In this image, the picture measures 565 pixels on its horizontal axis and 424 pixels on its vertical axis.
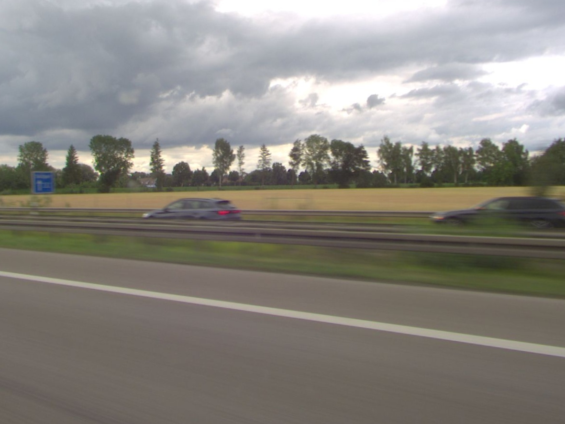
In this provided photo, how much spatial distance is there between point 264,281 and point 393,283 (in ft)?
7.32

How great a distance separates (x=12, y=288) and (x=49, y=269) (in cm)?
197

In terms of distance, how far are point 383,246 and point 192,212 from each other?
1141 cm

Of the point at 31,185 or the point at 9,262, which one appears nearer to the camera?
the point at 9,262

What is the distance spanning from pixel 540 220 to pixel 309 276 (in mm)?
12779

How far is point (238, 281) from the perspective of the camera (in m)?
8.32

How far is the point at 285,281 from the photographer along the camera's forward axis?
8.46 metres

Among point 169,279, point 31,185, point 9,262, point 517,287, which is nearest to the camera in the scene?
point 517,287

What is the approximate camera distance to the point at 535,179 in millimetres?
24587

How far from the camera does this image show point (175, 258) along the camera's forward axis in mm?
10878

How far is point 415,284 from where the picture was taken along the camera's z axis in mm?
8297

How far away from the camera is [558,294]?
7514 mm

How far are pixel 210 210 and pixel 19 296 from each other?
1185cm

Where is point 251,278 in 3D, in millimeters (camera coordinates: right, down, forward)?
(-593, 1173, 8683)

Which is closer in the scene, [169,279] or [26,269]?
[169,279]

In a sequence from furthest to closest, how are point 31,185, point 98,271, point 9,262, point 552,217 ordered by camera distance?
point 31,185, point 552,217, point 9,262, point 98,271

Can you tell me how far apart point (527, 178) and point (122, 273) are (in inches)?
869

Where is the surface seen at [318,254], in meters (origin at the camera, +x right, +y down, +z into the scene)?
(0.99, 1.17, 13.63)

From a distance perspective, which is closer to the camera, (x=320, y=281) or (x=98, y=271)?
(x=320, y=281)

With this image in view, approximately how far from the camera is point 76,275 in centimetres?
871

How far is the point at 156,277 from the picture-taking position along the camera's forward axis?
342 inches

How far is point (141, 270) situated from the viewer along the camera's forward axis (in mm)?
9422

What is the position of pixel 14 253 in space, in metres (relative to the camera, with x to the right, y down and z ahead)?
(-7.17, 1.08, 12.04)
